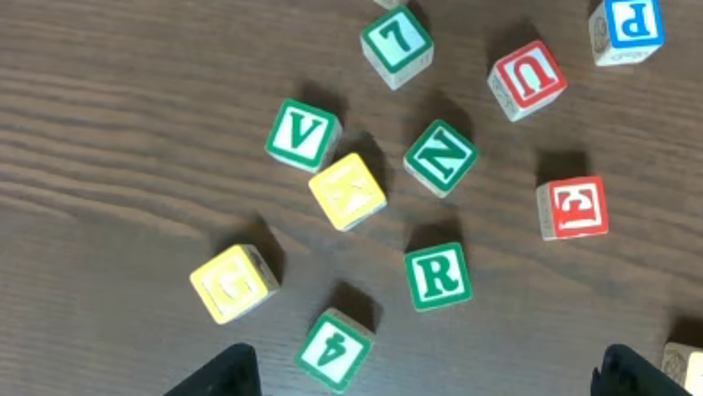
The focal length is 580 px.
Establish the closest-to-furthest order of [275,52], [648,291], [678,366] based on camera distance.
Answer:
[678,366]
[648,291]
[275,52]

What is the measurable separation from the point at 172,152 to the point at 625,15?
10.46 inches

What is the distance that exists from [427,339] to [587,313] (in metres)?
0.091

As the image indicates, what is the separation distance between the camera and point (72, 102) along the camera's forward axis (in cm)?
35.4

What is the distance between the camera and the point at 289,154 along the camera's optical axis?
0.308 metres

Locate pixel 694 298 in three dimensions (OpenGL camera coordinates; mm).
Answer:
(194, -58, -308)

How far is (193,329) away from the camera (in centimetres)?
33.5

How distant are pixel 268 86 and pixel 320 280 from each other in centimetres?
11.6

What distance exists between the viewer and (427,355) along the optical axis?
1.052 ft

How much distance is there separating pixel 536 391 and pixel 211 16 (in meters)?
0.285

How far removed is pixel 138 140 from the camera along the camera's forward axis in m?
0.348

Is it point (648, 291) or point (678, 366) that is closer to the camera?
point (678, 366)

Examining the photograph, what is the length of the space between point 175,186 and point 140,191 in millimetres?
20

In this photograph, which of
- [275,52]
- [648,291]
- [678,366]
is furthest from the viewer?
[275,52]

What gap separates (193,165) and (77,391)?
0.449 ft

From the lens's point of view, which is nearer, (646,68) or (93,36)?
(646,68)

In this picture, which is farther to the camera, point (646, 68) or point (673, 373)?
point (646, 68)

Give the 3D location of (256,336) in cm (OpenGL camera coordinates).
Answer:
(-5.1, -7.6, -33.1)

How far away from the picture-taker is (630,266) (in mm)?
314

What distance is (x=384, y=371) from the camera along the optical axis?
322 millimetres

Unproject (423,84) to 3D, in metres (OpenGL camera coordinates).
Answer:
(0.043, 0.066, -0.335)

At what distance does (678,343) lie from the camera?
307 millimetres

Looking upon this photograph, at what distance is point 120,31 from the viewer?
0.356 metres
